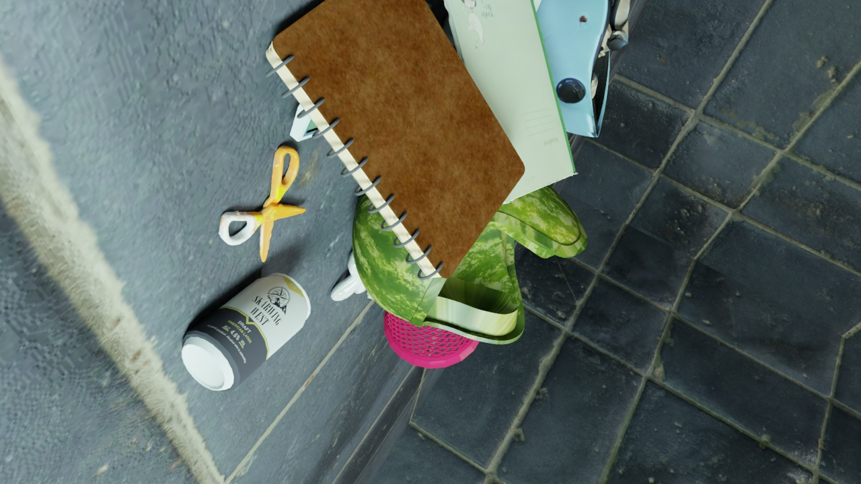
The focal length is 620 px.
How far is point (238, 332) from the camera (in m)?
0.54
